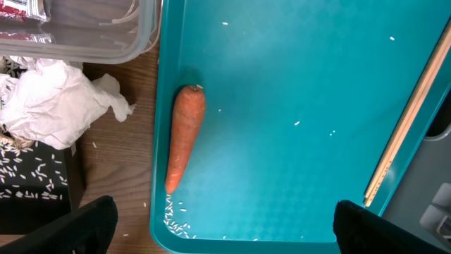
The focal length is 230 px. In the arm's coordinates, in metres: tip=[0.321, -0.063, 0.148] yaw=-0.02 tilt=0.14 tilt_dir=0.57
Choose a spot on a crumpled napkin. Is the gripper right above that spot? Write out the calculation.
Crumpled napkin: at (48, 106)
Where the gripper would land: (208, 105)
Error right in the picture ≈ -0.117 m
Error up in the picture ≈ 0.020 m
Picture right, in the arm's axes = (cos(yaw), sin(yaw)) = (cos(-0.02), sin(-0.02)) = (1.000, -0.020)
Picture up, in the arm's axes = (-sin(yaw), cos(yaw)) = (0.020, 1.000)
Move = error right × picture right + error up × picture up = -0.117 × (1.000, -0.020) + 0.020 × (0.020, 1.000) = (-0.117, 0.022) m
New position = tip + move = (0.321, -0.063) + (-0.117, 0.022) = (0.204, -0.041) m
Length of the move = √((-0.117)² + 0.022²) = 0.119 m
Lined up (within 0.02 m)? 0.119 ≥ 0.02, so no
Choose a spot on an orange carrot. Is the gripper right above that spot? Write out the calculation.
Orange carrot: at (184, 134)
Where the gripper would land: (208, 105)
Error right in the picture ≈ -0.024 m
Error up in the picture ≈ -0.021 m
Picture right, in the arm's axes = (cos(yaw), sin(yaw)) = (cos(-0.02), sin(-0.02)) = (1.000, -0.020)
Picture up, in the arm's axes = (-sin(yaw), cos(yaw)) = (0.020, 1.000)
Move = error right × picture right + error up × picture up = -0.024 × (1.000, -0.020) + (-0.021) × (0.020, 1.000) = (-0.024, -0.021) m
New position = tip + move = (0.321, -0.063) + (-0.024, -0.021) = (0.297, -0.084) m
Length of the move = √((-0.024)² + (-0.021)²) = 0.032 m
Lined up (within 0.02 m)? 0.032 ≥ 0.02, so no
